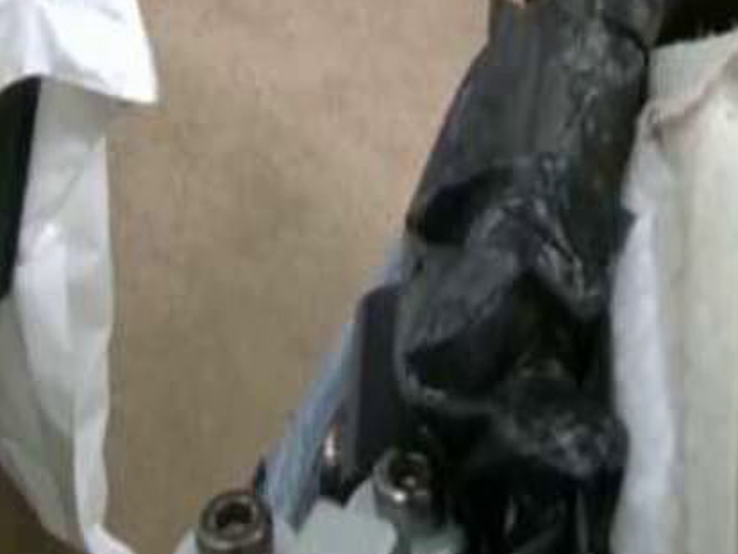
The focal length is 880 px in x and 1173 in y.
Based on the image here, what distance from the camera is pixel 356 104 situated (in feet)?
3.67

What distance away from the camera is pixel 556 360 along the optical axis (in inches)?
3.77

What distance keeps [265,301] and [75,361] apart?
325 mm

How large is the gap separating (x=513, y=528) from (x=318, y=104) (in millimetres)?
1012

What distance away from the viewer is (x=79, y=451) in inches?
21.71

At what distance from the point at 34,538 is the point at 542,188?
1.997 ft

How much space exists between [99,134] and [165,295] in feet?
1.10

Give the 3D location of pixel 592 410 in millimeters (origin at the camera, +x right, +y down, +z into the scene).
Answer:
(24, 11, 92)

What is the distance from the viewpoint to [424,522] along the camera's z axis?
3.63 inches

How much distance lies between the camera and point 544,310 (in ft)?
0.31

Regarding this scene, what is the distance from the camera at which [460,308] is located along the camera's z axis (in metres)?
0.09

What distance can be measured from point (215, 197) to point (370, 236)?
0.17m

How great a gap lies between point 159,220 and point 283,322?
141 mm

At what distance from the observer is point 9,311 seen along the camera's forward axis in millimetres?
511

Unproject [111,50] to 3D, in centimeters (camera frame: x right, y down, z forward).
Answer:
(-9.3, -6.1, 32.2)

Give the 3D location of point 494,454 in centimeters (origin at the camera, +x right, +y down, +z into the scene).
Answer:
(1.3, 1.4, 9.1)

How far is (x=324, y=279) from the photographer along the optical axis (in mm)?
903

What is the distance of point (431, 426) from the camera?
0.10 m
